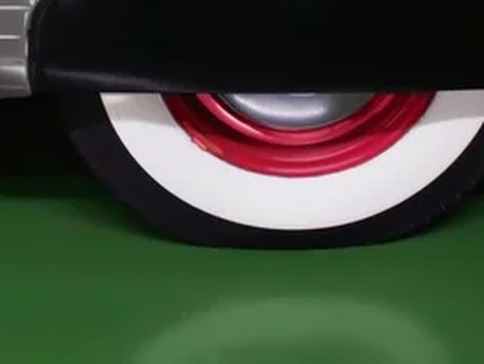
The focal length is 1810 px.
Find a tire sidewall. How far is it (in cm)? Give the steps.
Pixel: (231, 233)
Edges: (84, 159), (471, 185)
Size in pixels = sqrt((471 - 84)**2 + (185 - 159)**2) = 388 px
True size ~ 56.8 cm
Distance = focal length * true size / size in pixels = 1810 * 56.8 / 388 = 265.0 cm
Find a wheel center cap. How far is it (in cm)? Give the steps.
Pixel: (296, 108)
Edges: (226, 104), (370, 98)
Size in pixels = sqrt((370 - 226)**2 + (104 - 98)**2) = 144 px
True size ~ 21.4 cm
Distance = focal length * true size / size in pixels = 1810 * 21.4 / 144 = 269.0 cm
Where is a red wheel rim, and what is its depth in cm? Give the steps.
Pixel: (298, 143)
Edges: (189, 135), (420, 119)
Size in pixels = sqrt((420 - 189)**2 + (135 - 119)**2) = 232 px
True size ~ 34.3 cm
Distance = focal length * true size / size in pixels = 1810 * 34.3 / 232 = 267.6 cm
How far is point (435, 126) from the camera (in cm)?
262.5
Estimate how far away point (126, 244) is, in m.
2.679
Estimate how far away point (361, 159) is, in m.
2.647
